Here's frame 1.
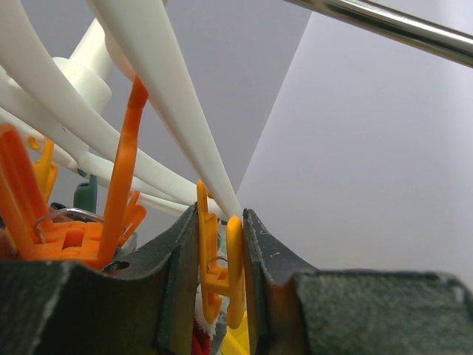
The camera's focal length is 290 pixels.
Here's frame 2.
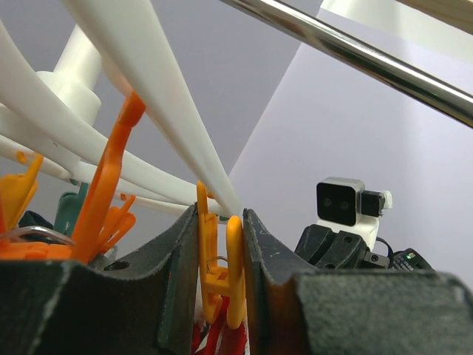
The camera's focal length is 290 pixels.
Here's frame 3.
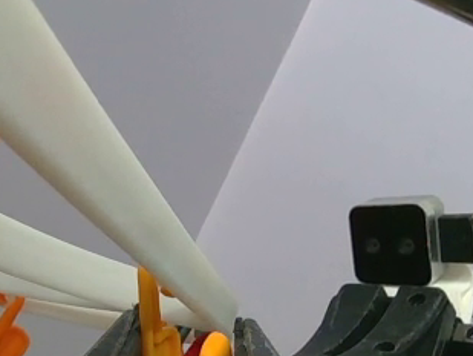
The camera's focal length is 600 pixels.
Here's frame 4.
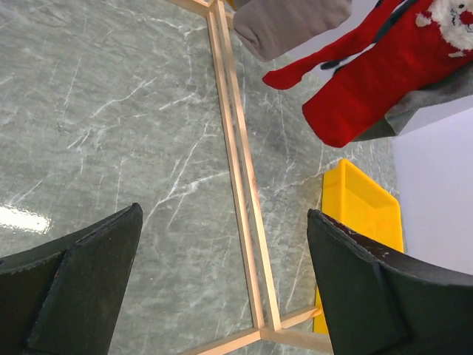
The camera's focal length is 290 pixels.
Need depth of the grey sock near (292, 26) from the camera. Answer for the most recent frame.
36.5 cm
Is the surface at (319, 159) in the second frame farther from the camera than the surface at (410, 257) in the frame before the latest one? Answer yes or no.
yes
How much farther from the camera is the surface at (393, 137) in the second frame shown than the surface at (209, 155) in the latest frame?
22.4 cm
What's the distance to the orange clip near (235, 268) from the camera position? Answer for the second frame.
12.7 cm
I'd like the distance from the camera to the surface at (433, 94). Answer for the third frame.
79.7 cm
